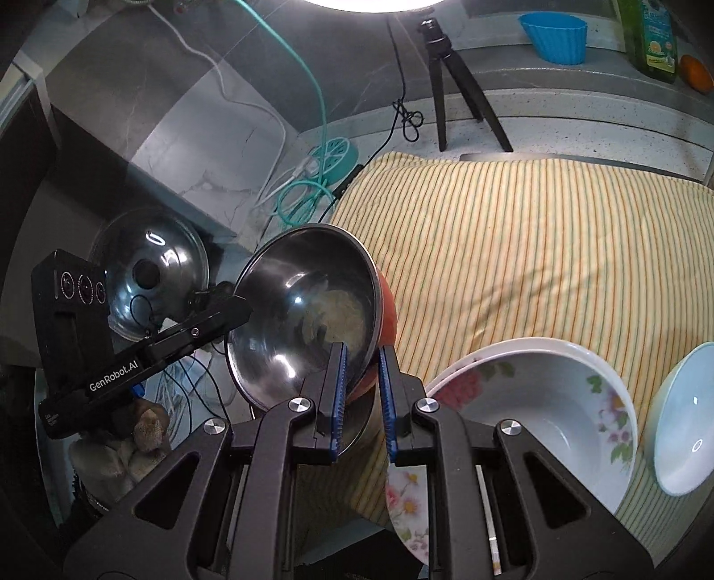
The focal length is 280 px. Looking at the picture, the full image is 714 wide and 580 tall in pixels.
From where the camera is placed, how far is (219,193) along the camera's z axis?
464mm

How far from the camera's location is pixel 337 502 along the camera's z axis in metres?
0.219

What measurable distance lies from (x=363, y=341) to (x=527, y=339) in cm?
12.4

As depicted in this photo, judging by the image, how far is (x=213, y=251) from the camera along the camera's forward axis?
615 millimetres

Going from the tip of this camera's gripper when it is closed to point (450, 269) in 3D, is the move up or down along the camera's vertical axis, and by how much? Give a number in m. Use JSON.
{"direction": "up", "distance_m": 0.050}

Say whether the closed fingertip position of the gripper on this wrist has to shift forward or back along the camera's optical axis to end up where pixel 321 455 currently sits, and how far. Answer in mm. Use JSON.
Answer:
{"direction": "back", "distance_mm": 64}

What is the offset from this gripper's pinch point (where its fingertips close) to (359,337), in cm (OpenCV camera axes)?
(-0.1, -0.5, 2.5)

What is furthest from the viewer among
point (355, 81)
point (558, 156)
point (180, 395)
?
point (180, 395)

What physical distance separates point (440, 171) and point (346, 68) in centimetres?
27.0

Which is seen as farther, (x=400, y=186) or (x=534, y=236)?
(x=400, y=186)

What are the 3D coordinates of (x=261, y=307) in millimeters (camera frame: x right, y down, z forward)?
(-64, 17, 176)

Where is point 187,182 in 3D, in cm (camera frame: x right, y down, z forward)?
(-31.1, -18.2, 40.8)

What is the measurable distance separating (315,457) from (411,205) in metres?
0.301

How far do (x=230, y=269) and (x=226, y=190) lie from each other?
18.0cm

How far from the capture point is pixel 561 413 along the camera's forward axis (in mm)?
141

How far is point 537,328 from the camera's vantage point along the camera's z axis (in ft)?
0.635

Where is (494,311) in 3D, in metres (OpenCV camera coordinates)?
(0.119, 0.025, 0.219)

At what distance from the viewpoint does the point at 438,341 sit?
9.39 inches

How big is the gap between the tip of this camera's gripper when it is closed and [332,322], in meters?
0.043

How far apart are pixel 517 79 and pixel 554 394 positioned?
1.349 ft

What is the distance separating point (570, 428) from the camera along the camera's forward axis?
5.37 inches

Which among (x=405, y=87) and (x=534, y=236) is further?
(x=405, y=87)

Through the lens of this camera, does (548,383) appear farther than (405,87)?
No

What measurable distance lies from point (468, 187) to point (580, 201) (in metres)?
0.133

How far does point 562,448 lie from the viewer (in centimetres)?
13.4

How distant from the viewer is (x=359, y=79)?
0.390 meters

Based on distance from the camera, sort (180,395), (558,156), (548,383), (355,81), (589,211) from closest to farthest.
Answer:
1. (548,383)
2. (589,211)
3. (558,156)
4. (355,81)
5. (180,395)
